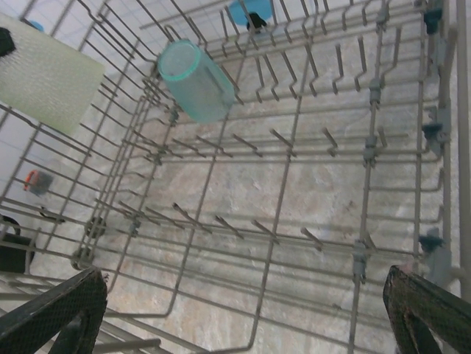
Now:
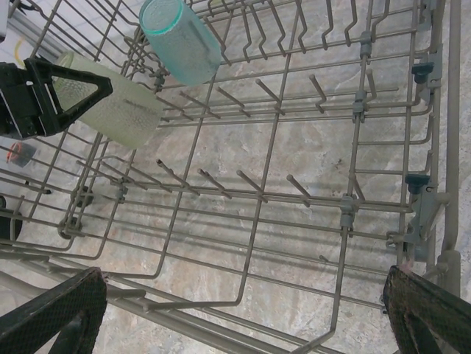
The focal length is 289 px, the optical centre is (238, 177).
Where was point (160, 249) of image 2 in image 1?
[172, 286]
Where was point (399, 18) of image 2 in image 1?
[407, 64]
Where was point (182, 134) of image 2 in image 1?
[194, 169]
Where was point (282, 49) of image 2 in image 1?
[293, 93]
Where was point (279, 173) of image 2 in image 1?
[290, 213]
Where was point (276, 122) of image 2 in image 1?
[287, 162]
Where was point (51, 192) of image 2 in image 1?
[65, 221]
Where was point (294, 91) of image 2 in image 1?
[305, 130]
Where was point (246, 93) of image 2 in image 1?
[258, 130]
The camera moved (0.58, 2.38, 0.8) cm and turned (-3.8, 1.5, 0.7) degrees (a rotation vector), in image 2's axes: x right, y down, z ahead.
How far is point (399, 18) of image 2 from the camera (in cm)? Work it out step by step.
In image 1: (407, 64)
Lens distortion: small
With the camera's turn undone = (407, 64) rotated by (3.8, -1.5, -0.7) degrees = (400, 41)
Parallax in y = 41 - 18 = 23 px
Pixels from centre = 41 - 177 = -136 px
Depth = (focal length · move down - pixels from centre · move ahead) / parallax = (289 · 2.38 - (-136) · 0.8) / 23 = (687.82 - (-108.8)) / 23 = 796.62 / 23 = 34.6 cm
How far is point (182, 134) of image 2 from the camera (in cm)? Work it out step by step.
In image 1: (194, 169)
Lens distortion: small
With the camera's turn undone = (194, 169) rotated by (3.8, -1.5, -0.7) degrees = (186, 150)
Parallax in y = 150 - 134 = 16 px
Pixels from centre = 150 - 177 = -27 px
Depth = (focal length · move down - pixels from centre · move ahead) / parallax = (289 · 2.38 - (-27) · 0.8) / 16 = (687.82 - (-21.6)) / 16 = 709.42 / 16 = 44.3 cm
